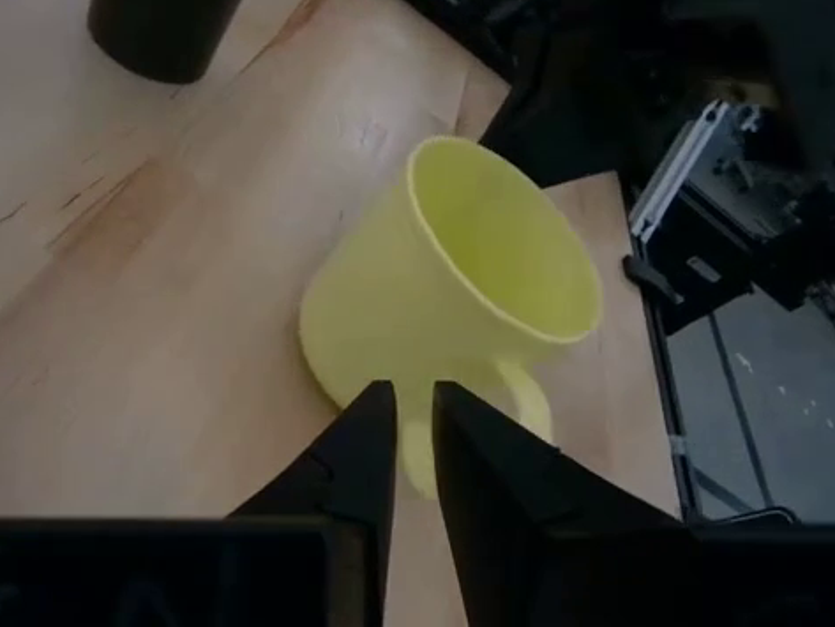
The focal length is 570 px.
<question>Vertically in the image, from the black cup to the yellow-green mug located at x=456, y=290: up or down?</question>
<answer>down</answer>
<question>Is the black cup a place that the yellow-green mug reaches by moving closer to the camera or farther from the camera?</question>
<answer>farther</answer>
<question>To place the black cup at the yellow-green mug, which direction across the image would it travel, left or right?</question>
<answer>right</answer>
